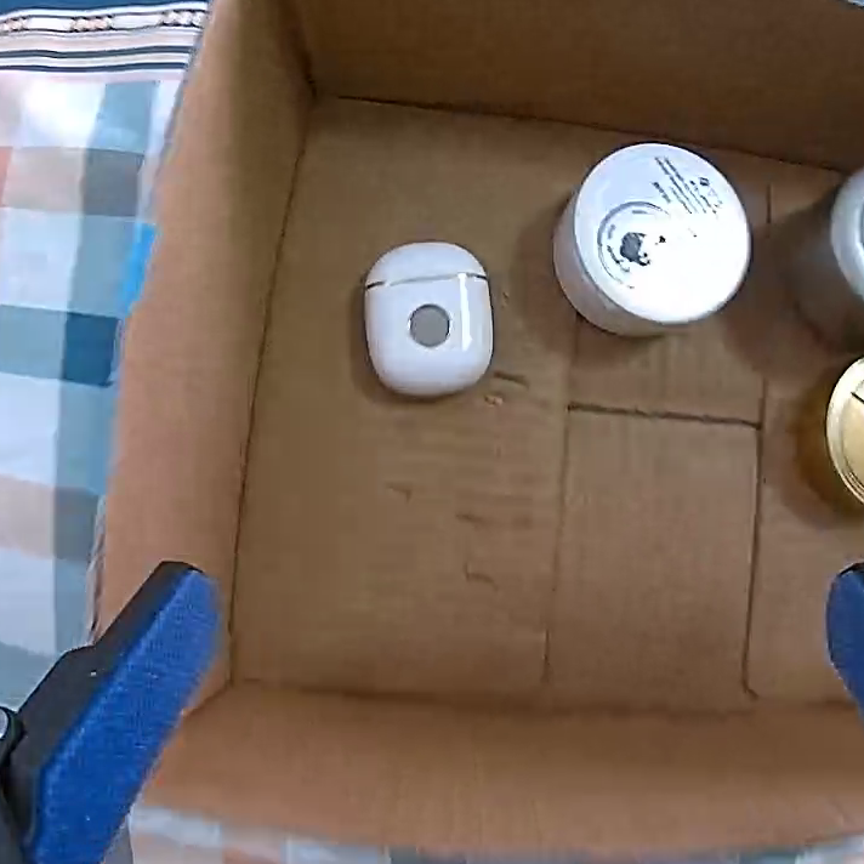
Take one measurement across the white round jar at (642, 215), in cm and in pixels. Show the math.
Real size ≈ 6.7 cm
Endpoints: (623, 148), (675, 327)
Size in pixels = sqrt((675 - 623)^2 + (327 - 148)^2) = 186 px
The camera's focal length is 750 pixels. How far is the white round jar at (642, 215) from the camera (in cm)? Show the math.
Depth = focal length * real size / size in pixels = 750 * 6.7 / 186 = 27.0 cm
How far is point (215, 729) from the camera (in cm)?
19.9
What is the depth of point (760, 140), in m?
0.295
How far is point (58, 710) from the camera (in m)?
0.070
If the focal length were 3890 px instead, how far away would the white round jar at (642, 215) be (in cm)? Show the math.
Depth = focal length * real size / size in pixels = 3890 * 6.7 / 186 = 140.1 cm
